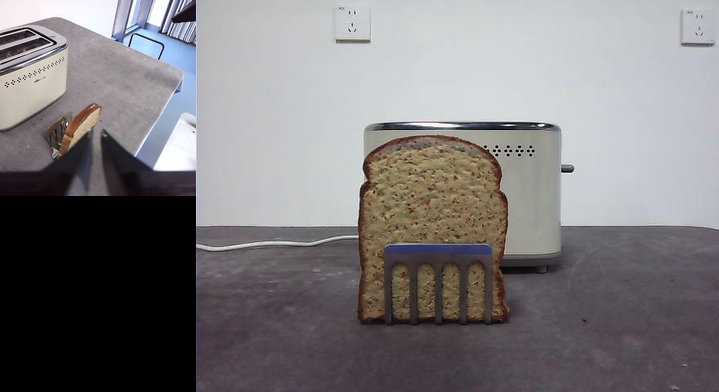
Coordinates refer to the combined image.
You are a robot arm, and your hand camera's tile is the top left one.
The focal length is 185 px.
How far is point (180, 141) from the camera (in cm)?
52.4
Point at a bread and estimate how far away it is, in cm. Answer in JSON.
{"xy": [82, 124], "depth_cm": 33.3}
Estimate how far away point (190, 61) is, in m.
2.881
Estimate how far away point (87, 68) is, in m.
0.737
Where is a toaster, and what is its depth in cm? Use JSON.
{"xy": [16, 78], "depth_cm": 37.9}
